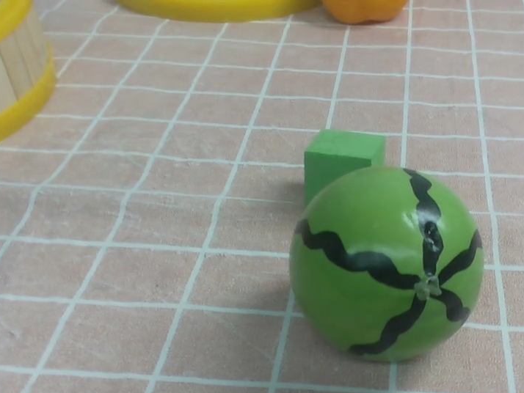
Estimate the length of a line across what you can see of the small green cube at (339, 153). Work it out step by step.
Physical span ≈ 3.6 cm
Edges: (304, 172), (376, 135)
Span in the image = √((376 − 304)² + (172 − 135)²) = 81 px
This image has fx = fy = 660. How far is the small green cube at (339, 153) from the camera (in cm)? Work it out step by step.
Depth = focal length × physical span / span in the image = 660 × 3.6 / 81 = 29.3 cm
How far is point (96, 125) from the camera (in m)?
0.376
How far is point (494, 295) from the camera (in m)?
0.272
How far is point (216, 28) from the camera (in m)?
0.474
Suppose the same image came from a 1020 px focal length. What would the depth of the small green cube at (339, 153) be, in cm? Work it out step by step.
Depth = focal length × physical span / span in the image = 1020 × 3.6 / 81 = 45.3 cm
